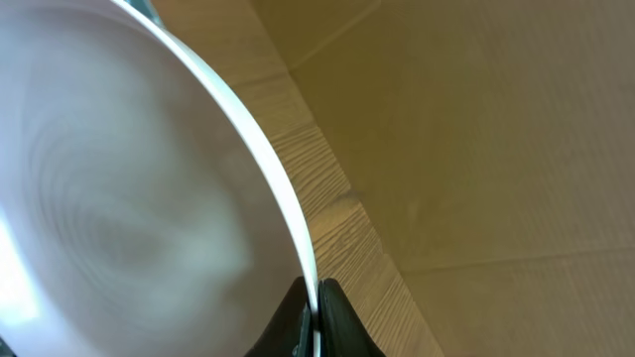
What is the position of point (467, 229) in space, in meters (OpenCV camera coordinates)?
(0.213, 0.073, 0.446)

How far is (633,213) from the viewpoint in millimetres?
345

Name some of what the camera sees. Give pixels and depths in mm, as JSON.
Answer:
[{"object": "plate", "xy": [129, 198], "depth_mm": 108}]

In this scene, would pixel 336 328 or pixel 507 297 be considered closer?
pixel 336 328

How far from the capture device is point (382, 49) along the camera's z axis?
1.349 ft

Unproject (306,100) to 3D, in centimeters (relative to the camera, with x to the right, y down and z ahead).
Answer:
(-1.3, -11.9, 50.1)

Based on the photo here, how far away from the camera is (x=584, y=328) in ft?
1.370

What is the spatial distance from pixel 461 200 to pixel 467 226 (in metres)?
0.040

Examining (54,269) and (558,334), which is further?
(558,334)

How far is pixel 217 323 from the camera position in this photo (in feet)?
0.371

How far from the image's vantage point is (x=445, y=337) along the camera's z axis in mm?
540

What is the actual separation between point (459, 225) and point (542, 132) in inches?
6.24

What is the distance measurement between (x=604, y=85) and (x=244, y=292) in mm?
398

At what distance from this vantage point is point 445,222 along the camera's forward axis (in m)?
0.458

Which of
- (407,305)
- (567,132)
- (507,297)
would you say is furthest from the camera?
(407,305)

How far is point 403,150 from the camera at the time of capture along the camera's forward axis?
449 mm

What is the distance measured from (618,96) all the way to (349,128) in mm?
298

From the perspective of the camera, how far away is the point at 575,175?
35.7 centimetres
